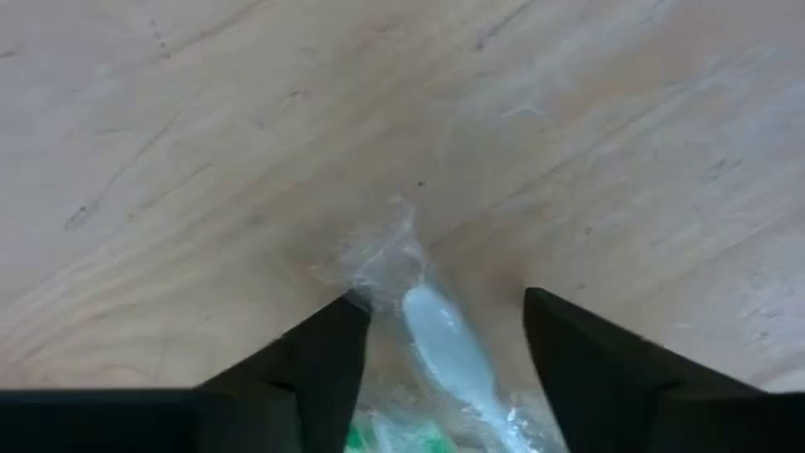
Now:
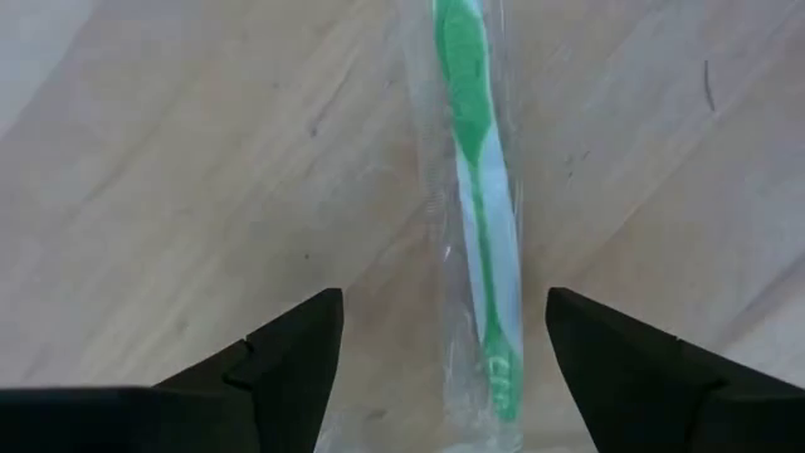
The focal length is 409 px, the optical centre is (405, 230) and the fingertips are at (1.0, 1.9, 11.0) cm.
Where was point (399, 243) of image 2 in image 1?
[519, 199]
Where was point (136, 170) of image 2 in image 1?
out of view
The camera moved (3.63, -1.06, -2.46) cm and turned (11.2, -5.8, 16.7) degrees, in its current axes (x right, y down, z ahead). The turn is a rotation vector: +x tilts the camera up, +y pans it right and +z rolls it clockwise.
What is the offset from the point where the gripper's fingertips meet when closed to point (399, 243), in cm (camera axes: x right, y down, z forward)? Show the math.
Match in image 1: (519, 199)
Lens distortion: small
With the camera's turn undone = (519, 199) rotated by (-11.2, 5.8, -16.7) degrees = (562, 240)
Disparity in x = 562 - 399 = 163 px
Pixels from centre = 562 - 405 = 157 px
Depth = (focal length · move right - pixels from centre · move ahead) / disparity = (409 · 3.63 - 157 · (-2.46)) / 163 = (1484.67 - (-386.22)) / 163 = 1870.89 / 163 = 11.5 cm
Right of the camera = (x - centre x) · depth / focal length = (399 - 405) · 11.5 / 409 = -0.2 cm
Down from the camera = (y - centre y) · depth / focal length = (243 - 230) · 11.5 / 409 = 0.4 cm
Offset = (right, down, depth) - fingertips = (-0.2, 0.4, 11.5) - (1.0, 1.9, 11.0) = (-1.2, -1.5, 0.5) cm
Between the fingers? maybe
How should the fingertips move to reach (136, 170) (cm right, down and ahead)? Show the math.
Match in image 1: out of view, so can't triangulate
Estimated depth ≈ 10.9 cm
Right of the camera = (x - centre x) · depth / focal length = (136 - 405) · 10.9 / 409 = -7.2 cm
Down from the camera = (y - centre y) · depth / focal length = (170 - 230) · 10.9 / 409 = -1.6 cm
Offset = (right, down, depth) - fingertips = (-7.2, -1.6, 10.9) - (1.0, 1.9, 11.0) = (-8.2, -3.5, -0.1) cm
Between the fingers? no
